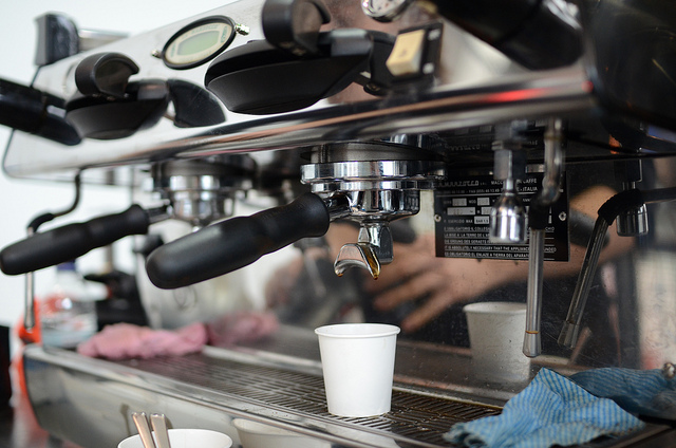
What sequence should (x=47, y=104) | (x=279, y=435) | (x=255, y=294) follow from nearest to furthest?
(x=279, y=435) < (x=47, y=104) < (x=255, y=294)

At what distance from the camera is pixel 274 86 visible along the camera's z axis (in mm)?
460

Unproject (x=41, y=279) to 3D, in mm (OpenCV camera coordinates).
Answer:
(-546, 102, 1159)

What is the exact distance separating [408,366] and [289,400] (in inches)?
5.9

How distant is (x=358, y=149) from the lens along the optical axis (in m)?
0.54

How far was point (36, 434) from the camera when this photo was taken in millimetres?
811

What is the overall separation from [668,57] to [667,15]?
31 mm

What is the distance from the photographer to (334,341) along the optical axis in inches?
22.7

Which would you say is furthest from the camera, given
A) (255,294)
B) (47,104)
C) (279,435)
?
(255,294)

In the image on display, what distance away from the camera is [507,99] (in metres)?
0.37

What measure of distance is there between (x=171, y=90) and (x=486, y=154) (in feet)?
1.02

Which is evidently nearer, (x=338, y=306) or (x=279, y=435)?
(x=279, y=435)

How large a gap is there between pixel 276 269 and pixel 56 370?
0.32 metres

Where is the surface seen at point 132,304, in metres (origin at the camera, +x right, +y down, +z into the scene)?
(-0.34, 0.13, 1.04)

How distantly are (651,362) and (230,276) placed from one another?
1.92 feet

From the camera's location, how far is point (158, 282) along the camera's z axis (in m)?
0.42

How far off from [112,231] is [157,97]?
0.17m

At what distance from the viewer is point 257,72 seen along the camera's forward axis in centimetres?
46

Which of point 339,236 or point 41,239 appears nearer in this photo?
point 41,239

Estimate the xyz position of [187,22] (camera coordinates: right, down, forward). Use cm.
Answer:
(-15, -20, 62)

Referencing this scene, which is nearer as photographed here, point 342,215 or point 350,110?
point 350,110

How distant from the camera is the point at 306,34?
417 millimetres

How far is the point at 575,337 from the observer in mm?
599
